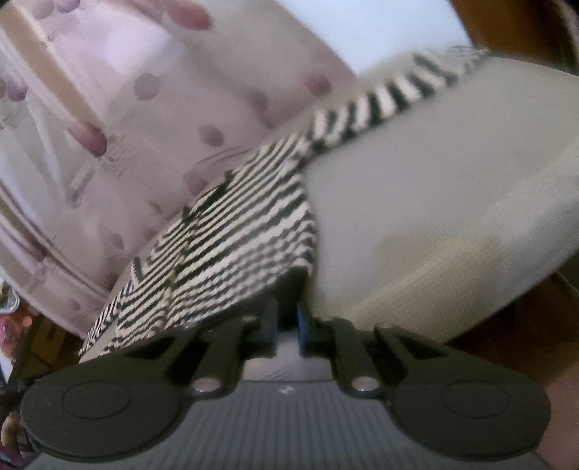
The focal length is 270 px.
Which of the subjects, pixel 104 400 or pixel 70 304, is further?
pixel 70 304

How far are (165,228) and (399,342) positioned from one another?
0.777 metres

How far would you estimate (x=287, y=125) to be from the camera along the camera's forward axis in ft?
1.888

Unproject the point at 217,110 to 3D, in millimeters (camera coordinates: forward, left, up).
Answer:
(611, 174, 322)

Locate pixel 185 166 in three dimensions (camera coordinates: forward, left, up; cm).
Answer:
(68.9, 27.7, 19.7)

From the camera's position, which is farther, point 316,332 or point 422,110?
point 422,110

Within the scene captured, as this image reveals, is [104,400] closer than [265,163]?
Yes

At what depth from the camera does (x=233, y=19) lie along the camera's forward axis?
45.5 centimetres

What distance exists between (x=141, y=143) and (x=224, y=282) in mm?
564

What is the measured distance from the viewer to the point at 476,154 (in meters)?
0.165

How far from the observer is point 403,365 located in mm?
59

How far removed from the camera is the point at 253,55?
52.2 cm

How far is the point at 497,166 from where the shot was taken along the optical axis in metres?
0.142

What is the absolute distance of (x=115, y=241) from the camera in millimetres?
806

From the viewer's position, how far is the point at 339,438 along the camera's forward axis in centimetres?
3.9

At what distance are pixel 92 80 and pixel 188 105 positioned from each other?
302 mm

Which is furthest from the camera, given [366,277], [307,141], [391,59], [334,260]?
[391,59]

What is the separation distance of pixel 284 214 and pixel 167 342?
23.1 centimetres

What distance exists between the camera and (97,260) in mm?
812

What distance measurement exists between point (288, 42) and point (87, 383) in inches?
26.83

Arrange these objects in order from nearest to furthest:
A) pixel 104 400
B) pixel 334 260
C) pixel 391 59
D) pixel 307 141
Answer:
pixel 104 400, pixel 334 260, pixel 307 141, pixel 391 59

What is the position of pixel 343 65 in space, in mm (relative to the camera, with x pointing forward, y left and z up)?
(557, -142, 424)

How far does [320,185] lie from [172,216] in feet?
1.989
